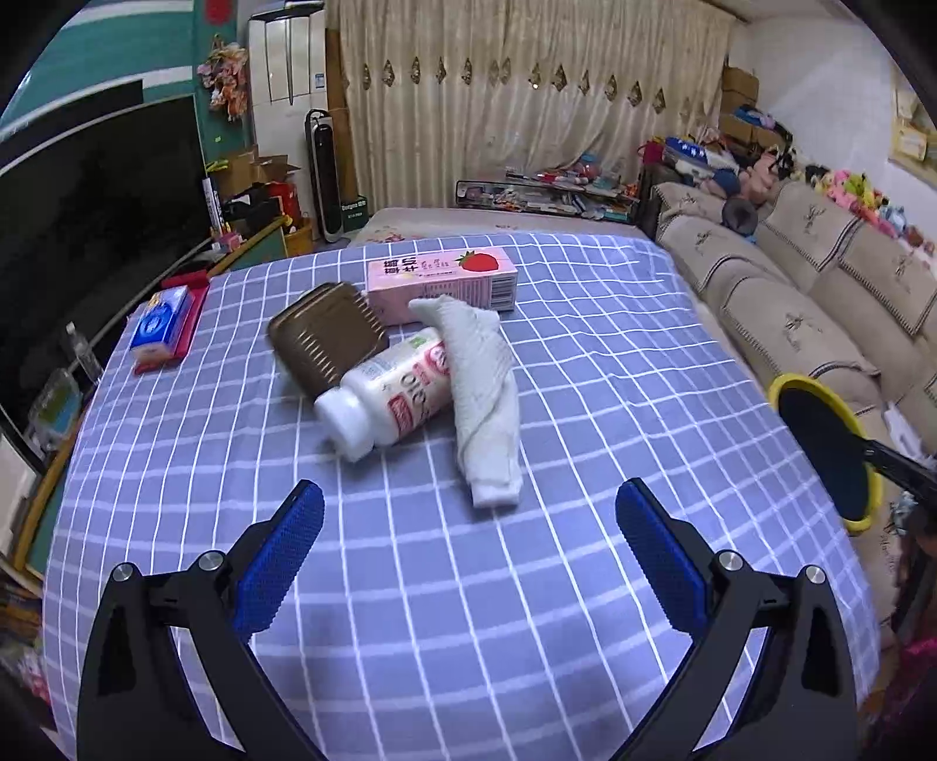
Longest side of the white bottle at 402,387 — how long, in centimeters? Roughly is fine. 7
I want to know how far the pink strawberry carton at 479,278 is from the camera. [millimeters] 276
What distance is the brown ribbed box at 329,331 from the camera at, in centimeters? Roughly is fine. 21
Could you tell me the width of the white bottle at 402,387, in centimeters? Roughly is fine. 4
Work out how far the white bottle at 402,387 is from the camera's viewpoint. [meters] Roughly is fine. 0.19
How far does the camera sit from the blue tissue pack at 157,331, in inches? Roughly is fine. 10
